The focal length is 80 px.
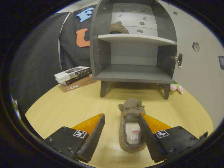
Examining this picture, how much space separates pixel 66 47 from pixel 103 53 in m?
0.721

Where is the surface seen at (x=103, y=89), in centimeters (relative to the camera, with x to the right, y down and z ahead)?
(-4.0, 2.9, 35.9)

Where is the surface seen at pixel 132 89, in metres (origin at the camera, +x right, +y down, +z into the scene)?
(0.117, 0.039, 0.422)

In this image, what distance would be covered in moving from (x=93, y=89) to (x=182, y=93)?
57.9 centimetres

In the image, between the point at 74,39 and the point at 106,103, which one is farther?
the point at 74,39

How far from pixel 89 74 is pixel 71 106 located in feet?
1.194

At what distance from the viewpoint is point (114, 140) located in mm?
157

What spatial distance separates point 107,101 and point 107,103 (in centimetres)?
1.4

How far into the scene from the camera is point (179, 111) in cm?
20.6

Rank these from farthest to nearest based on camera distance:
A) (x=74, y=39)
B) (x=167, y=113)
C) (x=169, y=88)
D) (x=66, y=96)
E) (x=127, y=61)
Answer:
(x=74, y=39)
(x=127, y=61)
(x=66, y=96)
(x=169, y=88)
(x=167, y=113)

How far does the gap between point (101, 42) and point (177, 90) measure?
0.575 meters

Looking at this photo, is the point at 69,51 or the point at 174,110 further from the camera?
the point at 69,51

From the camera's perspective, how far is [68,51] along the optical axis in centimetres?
71.9

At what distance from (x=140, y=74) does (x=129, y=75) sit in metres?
0.055

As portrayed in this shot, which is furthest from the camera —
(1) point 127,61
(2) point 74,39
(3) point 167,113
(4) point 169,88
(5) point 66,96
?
(2) point 74,39

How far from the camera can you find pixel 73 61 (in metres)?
0.774

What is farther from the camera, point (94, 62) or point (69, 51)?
point (69, 51)

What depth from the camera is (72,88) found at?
1.522 feet

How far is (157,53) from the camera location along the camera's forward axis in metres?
0.409

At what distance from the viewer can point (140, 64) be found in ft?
1.558

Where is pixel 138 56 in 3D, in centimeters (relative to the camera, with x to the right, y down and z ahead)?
(17.4, -21.6, 45.3)

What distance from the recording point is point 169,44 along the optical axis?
23.8cm

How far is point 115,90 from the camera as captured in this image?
16.87 inches
